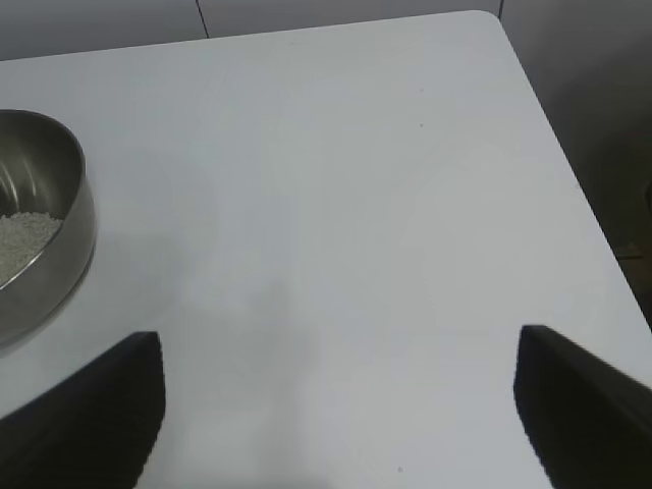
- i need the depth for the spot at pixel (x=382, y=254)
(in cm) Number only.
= 41.5
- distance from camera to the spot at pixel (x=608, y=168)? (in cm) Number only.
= 95.0
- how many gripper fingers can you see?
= Two gripper fingers are visible.
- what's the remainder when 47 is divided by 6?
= The remainder is 5, since 6 times 7 is 42.
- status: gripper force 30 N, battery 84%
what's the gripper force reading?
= 30 N
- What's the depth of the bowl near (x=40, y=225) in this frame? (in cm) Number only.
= 44.2
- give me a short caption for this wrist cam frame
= A mostly empty white tabletop with part of a grey pot at the left edge and dark gripper fingers at the bottom.
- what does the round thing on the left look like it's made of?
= It looks like grey metal.
